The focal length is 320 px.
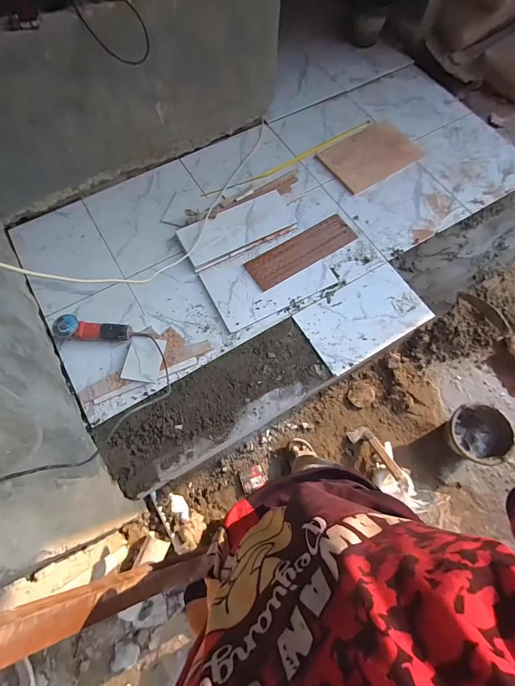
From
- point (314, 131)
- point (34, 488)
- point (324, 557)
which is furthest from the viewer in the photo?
point (314, 131)

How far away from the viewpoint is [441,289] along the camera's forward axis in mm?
1479

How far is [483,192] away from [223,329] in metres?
1.43

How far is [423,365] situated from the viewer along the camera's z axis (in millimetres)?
1506

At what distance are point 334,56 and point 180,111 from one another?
3.308 ft

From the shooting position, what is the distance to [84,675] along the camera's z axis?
3.589 ft

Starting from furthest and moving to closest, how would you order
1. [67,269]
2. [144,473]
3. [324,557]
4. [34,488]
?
[67,269]
[144,473]
[34,488]
[324,557]

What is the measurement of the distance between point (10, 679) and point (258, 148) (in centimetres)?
233.4

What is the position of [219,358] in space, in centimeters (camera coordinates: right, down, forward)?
(-14.9, 6.0, 123.9)

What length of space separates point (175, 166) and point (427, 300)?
1378mm

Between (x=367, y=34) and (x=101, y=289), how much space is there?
6.383ft

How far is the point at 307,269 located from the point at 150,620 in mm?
1455

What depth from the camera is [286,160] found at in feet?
5.20

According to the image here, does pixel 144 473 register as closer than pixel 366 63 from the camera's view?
Yes

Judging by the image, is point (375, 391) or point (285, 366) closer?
point (285, 366)

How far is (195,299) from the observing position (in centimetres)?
131.7

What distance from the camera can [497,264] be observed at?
1.56m

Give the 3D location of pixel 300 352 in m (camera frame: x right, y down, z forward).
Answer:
(0.167, 0.039, 1.253)

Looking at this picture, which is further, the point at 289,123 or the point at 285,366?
the point at 289,123

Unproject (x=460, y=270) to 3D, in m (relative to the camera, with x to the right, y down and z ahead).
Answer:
(0.946, -0.339, 1.489)

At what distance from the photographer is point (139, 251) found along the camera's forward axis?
139.5 centimetres

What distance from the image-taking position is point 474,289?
151.5cm

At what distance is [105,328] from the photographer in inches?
47.88
